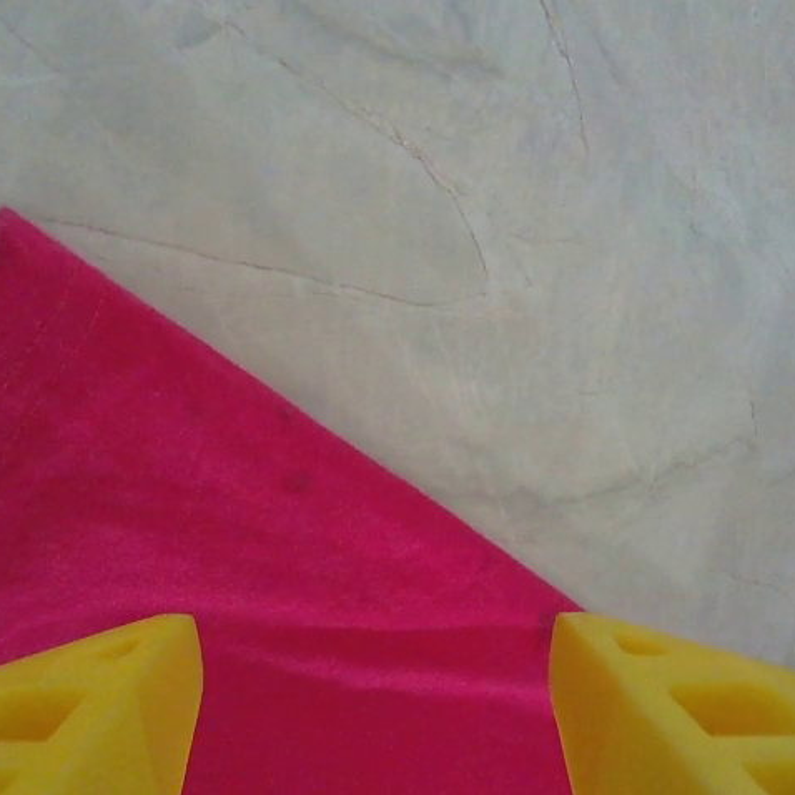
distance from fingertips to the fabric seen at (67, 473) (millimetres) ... 84
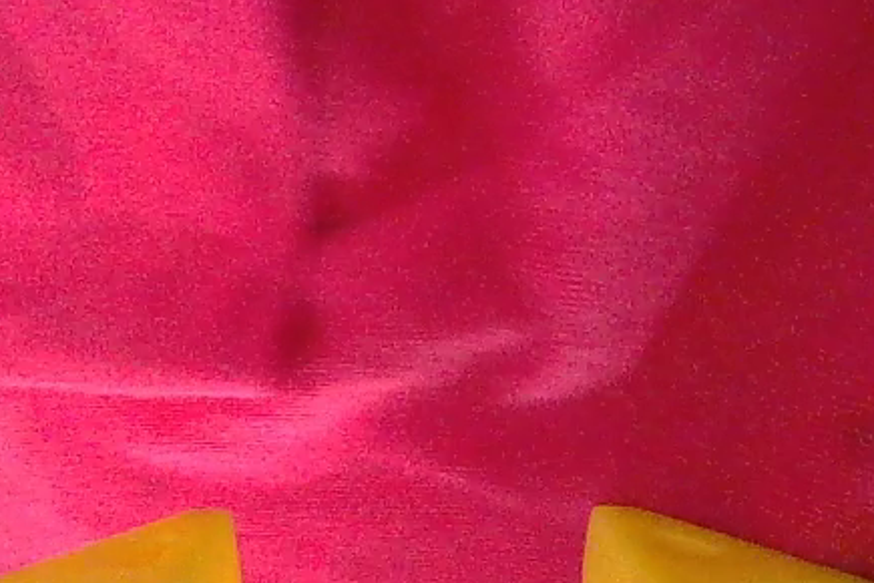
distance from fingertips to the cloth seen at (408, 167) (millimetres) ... 45
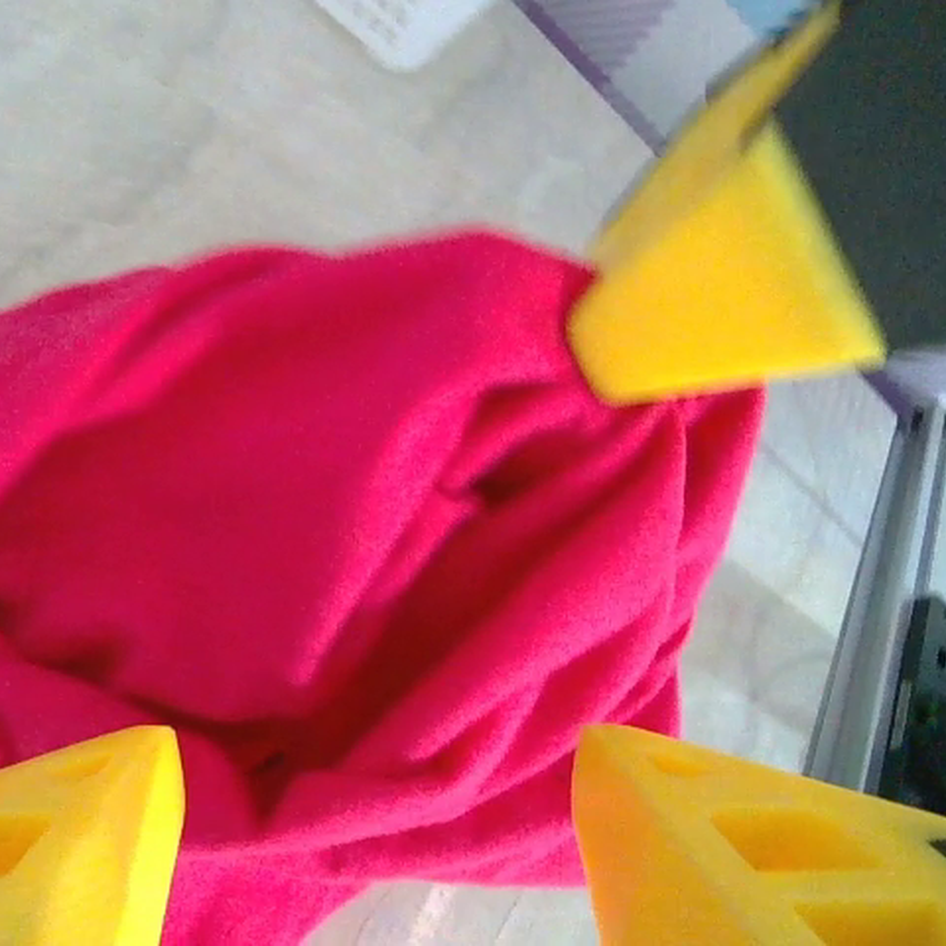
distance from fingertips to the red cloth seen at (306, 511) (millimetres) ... 44
